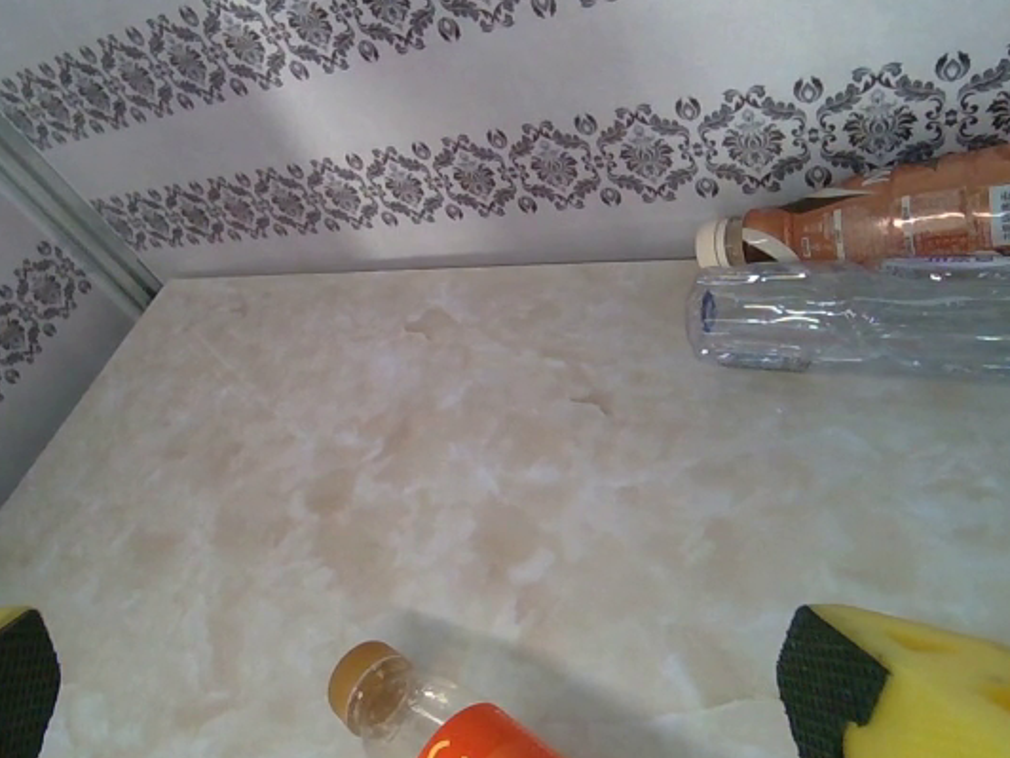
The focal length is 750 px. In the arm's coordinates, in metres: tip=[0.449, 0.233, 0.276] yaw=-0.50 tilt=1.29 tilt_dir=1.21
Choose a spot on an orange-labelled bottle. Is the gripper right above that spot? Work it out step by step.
Orange-labelled bottle: at (443, 747)
Spot straight below the gripper: below the picture
Gap right in the picture ≈ -0.090 m
Gap up in the picture ≈ 0.063 m
Picture right, in the arm's axes = (cos(yaw), sin(yaw)) = (cos(-0.50), sin(-0.50)) = (0.878, -0.479)
Picture up, in the arm's axes = (-sin(yaw), cos(yaw)) = (0.479, 0.878)
Move = gap right * picture right + gap up * picture up = -0.090 * (0.878, -0.479) + 0.063 * (0.479, 0.878) = (-0.049, 0.098) m
Goal = tip + move = (0.449, 0.233) + (-0.049, 0.098) = (0.400, 0.331) m
Length of the move = sqrt((-0.049)^2 + 0.098^2) = 0.110 m
Lined up (within 0.02 m)? 0.110 >= 0.02, so no
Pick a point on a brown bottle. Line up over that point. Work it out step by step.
Brown bottle: at (950, 206)
Spot straight below the gripper: below the picture
Gap right in the picture ≈ 0.179 m
Gap up in the picture ≈ 0.250 m
Picture right, in the arm's axes = (cos(yaw), sin(yaw)) = (cos(-0.50), sin(-0.50)) = (0.878, -0.479)
Picture up, in the arm's axes = (-sin(yaw), cos(yaw)) = (0.479, 0.878)
Move = gap right * picture right + gap up * picture up = 0.179 * (0.878, -0.479) + 0.250 * (0.479, 0.878) = (0.277, 0.134) m
Goal = tip + move = (0.449, 0.233) + (0.277, 0.134) = (0.726, 0.367) m
Length of the move = sqrt(0.277^2 + 0.134^2) = 0.308 m
Lined up before moving (within 0.02 m)? 0.308 >= 0.02, so no
